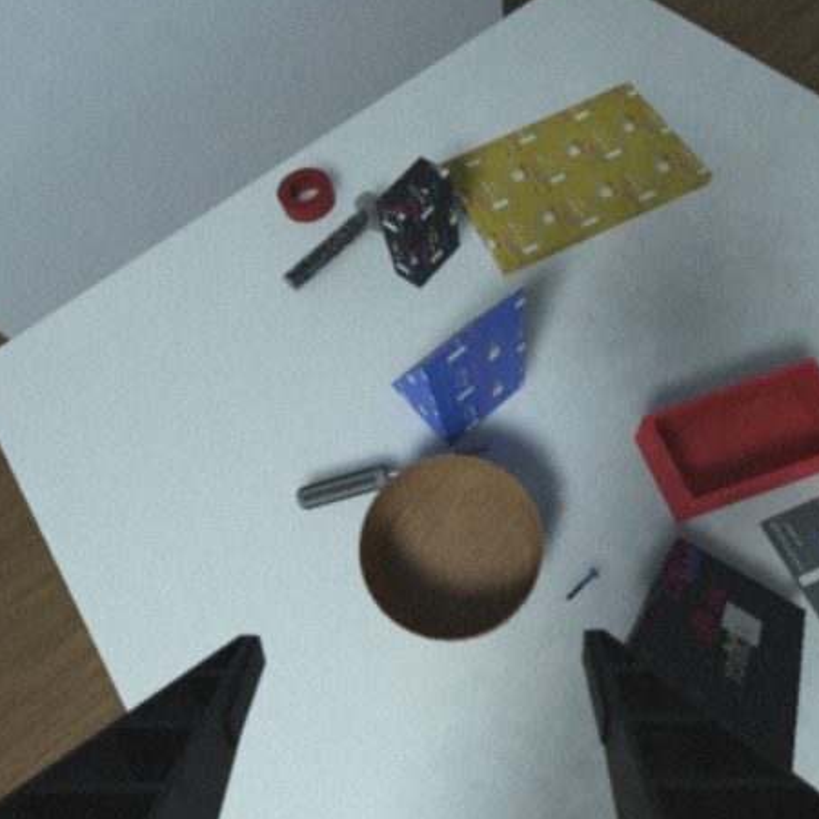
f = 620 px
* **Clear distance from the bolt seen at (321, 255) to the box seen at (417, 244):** 0.035 m
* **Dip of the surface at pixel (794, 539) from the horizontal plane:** 0 deg
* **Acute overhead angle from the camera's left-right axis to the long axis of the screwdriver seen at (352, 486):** 13 deg
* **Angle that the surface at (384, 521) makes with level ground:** 79 deg
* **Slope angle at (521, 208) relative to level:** 0 deg
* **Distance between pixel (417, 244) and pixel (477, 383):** 0.150 m
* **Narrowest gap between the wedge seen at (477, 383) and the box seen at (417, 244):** 0.058 m
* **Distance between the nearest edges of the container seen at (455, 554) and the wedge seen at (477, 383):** 0.027 m
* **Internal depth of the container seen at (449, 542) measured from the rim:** 0.051 m
